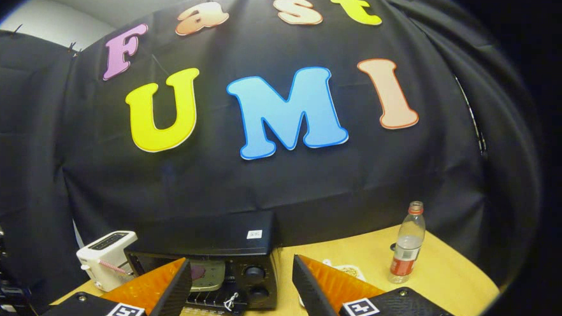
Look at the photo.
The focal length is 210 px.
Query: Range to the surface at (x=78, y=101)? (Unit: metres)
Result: 0.582 m
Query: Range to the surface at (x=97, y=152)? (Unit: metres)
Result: 0.594 m
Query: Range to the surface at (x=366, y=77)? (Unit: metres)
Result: 0.604 m
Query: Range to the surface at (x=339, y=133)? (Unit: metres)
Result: 0.605 m
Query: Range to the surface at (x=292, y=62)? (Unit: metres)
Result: 0.606 m
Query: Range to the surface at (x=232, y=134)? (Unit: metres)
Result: 0.609 m
